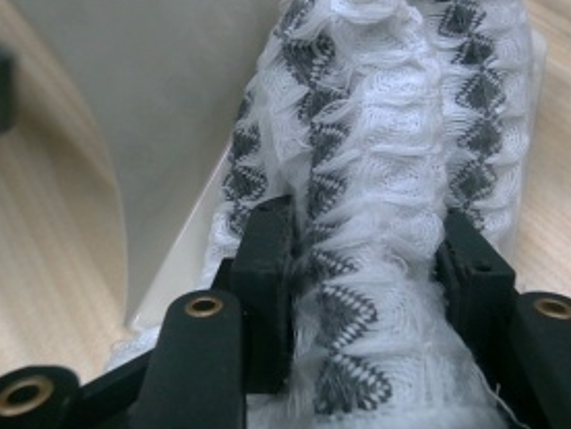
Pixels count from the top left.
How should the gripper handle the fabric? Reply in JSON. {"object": "white and dark grey fabric", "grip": "gentle pinch from both sides", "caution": "avoid snagging the loose threads"}
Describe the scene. A black two-fingered gripper is positioned around a bunched, textured white fabric with dark grey patterned bands. A smooth, pale grey object stands to the left. Light wood-look surface shows around them.
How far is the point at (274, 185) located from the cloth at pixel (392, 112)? 2.8cm
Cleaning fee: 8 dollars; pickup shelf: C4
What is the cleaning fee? 8 dollars
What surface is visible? A light wood-look surface
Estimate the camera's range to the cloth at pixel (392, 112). 7.9cm
